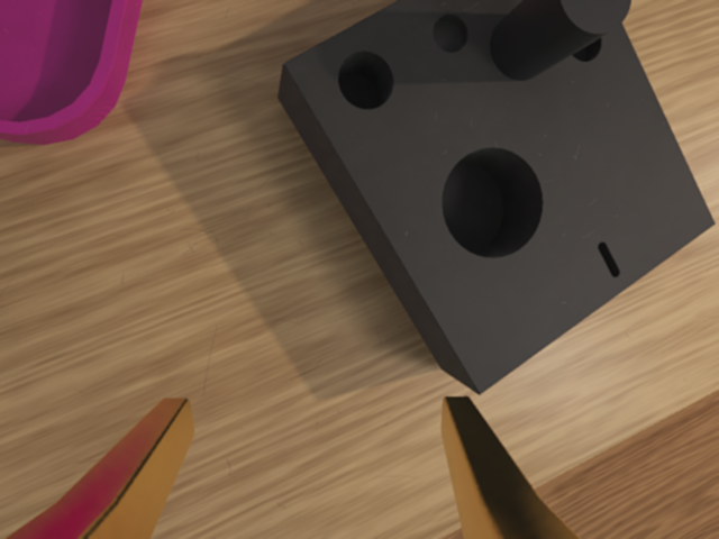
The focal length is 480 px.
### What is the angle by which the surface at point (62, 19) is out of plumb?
About 90 degrees.

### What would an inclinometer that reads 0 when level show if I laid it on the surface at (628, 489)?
About 0 degrees.

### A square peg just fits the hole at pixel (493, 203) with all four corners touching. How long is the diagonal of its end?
About 45 mm.

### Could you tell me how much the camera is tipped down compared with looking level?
About 77 degrees.

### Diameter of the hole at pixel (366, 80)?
About 22 mm.

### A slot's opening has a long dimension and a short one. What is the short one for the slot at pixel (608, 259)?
About 5 mm.

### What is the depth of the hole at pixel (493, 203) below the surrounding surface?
About 33 mm.

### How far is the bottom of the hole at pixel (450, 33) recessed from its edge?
About 5 mm.

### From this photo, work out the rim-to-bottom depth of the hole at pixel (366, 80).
About 24 mm.

